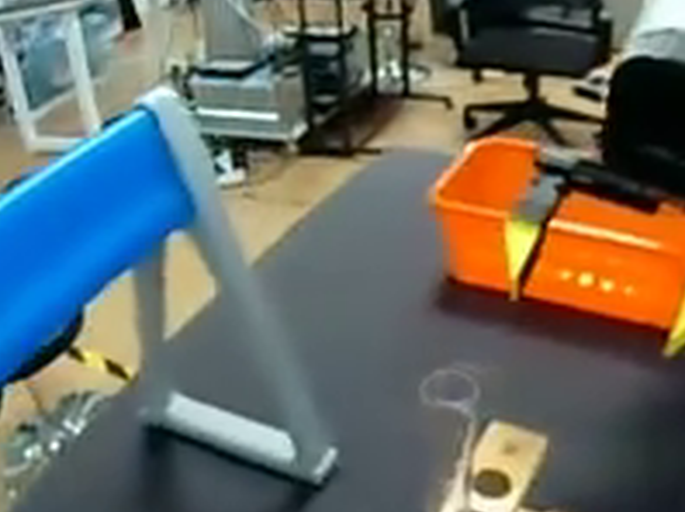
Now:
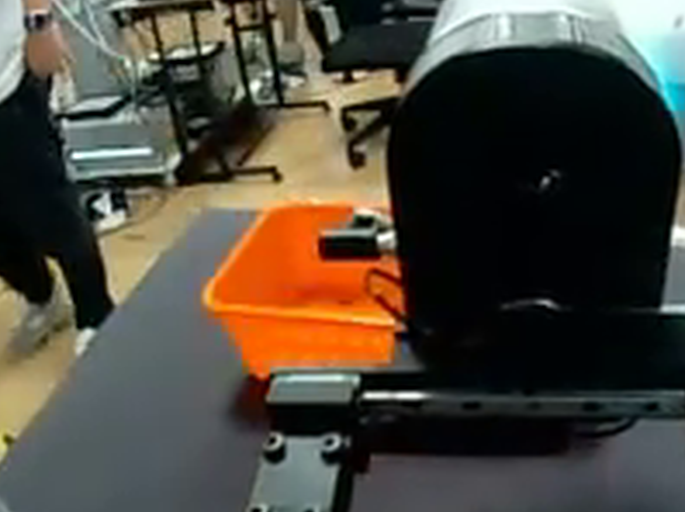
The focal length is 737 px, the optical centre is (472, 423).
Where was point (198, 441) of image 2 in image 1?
[395, 327]
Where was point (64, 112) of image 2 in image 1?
[194, 68]
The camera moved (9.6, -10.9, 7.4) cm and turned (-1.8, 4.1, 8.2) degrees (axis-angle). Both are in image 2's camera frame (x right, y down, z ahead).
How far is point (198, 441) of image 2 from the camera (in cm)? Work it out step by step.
Match in image 1: (395, 327)
Lens distortion: too large to triangulate
Depth ≈ 55.5 cm
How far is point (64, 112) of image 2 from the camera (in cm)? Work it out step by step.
Match in image 1: (194, 68)
Lens distortion: too large to triangulate
Depth ≈ 229.6 cm
